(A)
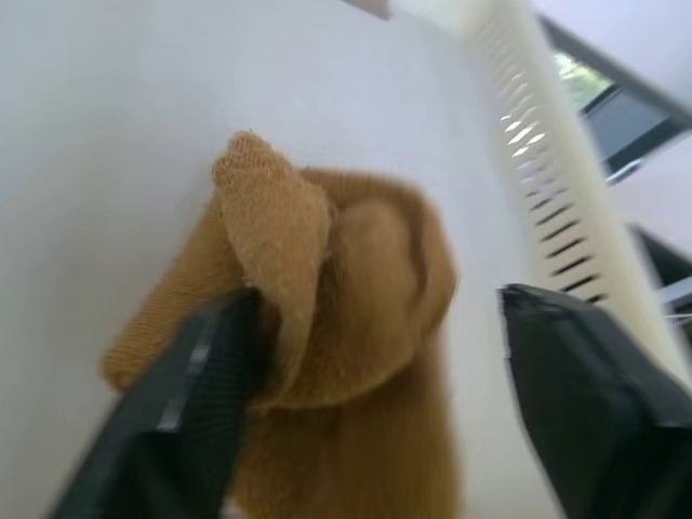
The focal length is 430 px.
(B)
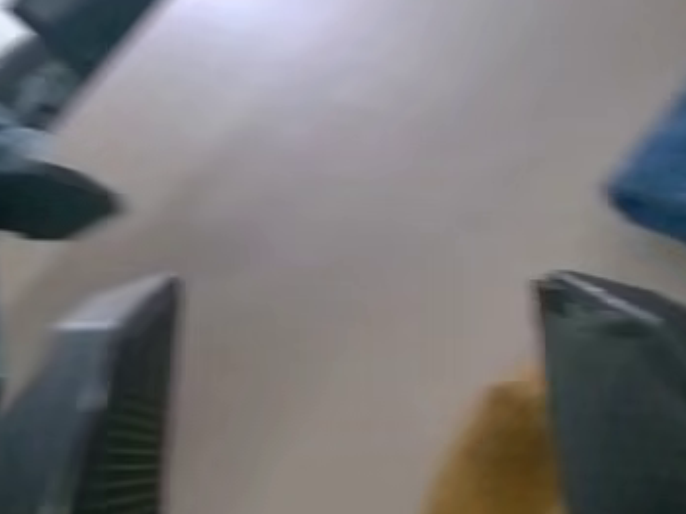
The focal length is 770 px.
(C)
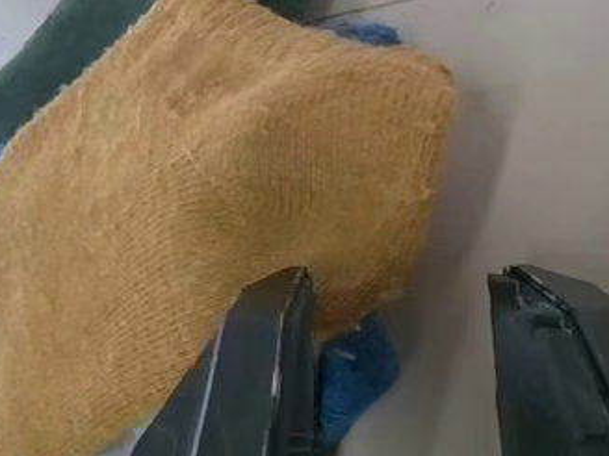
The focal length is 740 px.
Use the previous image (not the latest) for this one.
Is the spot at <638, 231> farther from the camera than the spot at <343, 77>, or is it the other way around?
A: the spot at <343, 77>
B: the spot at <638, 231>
A: the spot at <343, 77>
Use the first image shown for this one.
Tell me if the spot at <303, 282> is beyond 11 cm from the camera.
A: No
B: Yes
A: No
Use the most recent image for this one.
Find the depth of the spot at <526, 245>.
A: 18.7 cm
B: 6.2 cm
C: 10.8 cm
C: 10.8 cm
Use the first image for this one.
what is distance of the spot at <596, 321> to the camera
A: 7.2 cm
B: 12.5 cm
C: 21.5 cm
A: 7.2 cm
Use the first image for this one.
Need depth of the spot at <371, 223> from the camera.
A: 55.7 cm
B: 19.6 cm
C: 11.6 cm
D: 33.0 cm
C: 11.6 cm
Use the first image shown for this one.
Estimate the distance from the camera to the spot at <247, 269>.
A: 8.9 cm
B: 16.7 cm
A: 8.9 cm
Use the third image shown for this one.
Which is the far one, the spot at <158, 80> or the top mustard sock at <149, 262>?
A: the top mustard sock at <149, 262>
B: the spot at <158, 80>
B: the spot at <158, 80>
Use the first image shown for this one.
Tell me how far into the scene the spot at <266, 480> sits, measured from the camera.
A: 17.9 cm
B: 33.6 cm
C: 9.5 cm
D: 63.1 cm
C: 9.5 cm
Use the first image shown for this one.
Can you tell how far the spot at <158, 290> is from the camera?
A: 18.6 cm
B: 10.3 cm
B: 10.3 cm
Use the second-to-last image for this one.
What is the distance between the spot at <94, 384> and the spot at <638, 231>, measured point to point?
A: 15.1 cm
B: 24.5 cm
A: 15.1 cm
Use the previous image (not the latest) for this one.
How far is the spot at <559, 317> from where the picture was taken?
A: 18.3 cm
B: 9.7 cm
B: 9.7 cm
